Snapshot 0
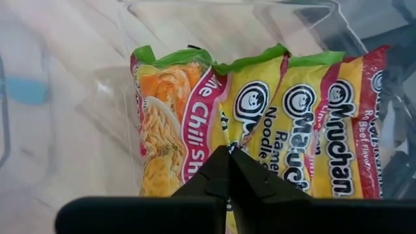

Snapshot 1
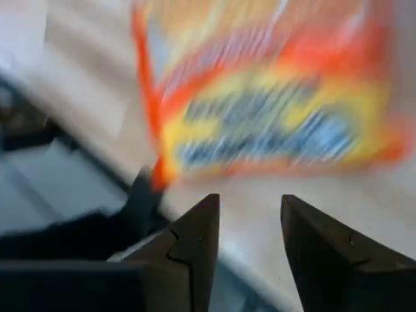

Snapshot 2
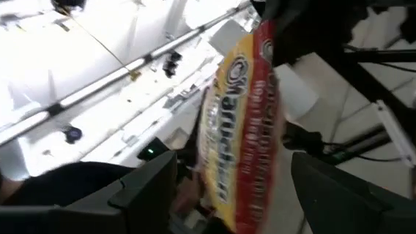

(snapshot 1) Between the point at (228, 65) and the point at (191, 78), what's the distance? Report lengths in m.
0.024 m
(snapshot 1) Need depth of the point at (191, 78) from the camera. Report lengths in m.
0.162 m
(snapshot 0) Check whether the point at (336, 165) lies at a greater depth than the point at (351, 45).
No
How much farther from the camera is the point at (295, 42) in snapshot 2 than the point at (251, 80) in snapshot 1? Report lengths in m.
0.035 m
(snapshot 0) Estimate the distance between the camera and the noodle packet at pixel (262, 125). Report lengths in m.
0.139 m
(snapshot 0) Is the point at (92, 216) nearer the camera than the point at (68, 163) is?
Yes
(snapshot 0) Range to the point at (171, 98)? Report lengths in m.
0.128 m
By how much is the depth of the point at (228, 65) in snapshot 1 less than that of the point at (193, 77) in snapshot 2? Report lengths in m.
5.791 m
